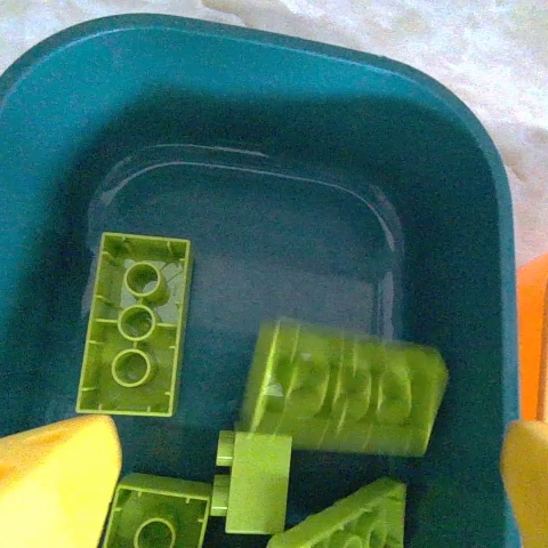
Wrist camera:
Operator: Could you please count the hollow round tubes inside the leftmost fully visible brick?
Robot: Three tubes
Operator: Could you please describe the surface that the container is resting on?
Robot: It is resting on a pale, whitish surface.
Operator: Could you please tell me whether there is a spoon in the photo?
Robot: No, there is no spoon in view.
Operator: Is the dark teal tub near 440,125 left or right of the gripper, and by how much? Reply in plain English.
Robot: Around 46mm to the right.
